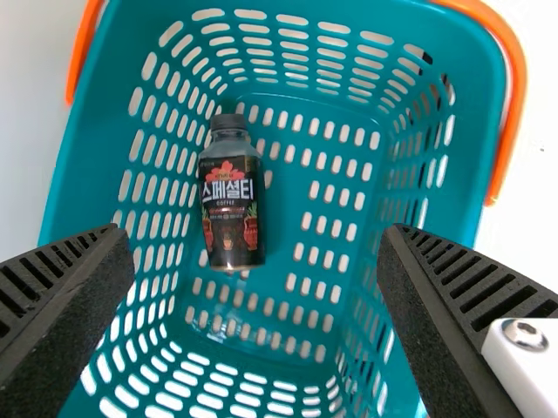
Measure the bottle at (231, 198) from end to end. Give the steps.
Physical span ≈ 16.4 cm
Opposite edges: (228, 114), (234, 270)
Span in pixels = √((234 - 228)² + (270 - 114)²) = 156 px
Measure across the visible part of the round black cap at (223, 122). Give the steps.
Physical span ≈ 3.7 cm
Opposite edges: (210, 123), (245, 121)
Span in pixels = √((245 - 210)² + (123 - 121)²) = 35 px
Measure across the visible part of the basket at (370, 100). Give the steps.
Physical span ≈ 26.3 cm
Opposite edges: (46, 209), (480, 209)
Span in pixels = 480 - 46 = 434 px
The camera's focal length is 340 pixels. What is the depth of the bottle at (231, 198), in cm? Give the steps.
Depth = focal length × physical span / span in pixels = 340 × 16.4 / 156 = 35.7 cm
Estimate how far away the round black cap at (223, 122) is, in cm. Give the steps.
Depth = focal length × physical span / span in pixels = 340 × 3.7 / 35 = 35.9 cm
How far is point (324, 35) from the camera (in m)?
0.278
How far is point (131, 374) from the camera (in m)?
0.317
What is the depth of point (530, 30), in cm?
24.4
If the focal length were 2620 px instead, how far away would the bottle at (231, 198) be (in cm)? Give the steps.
Depth = focal length × physical span / span in pixels = 2620 × 16.4 / 156 = 275.4 cm
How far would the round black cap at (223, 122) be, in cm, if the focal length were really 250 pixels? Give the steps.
Depth = focal length × physical span / span in pixels = 250 × 3.7 / 35 = 26.4 cm
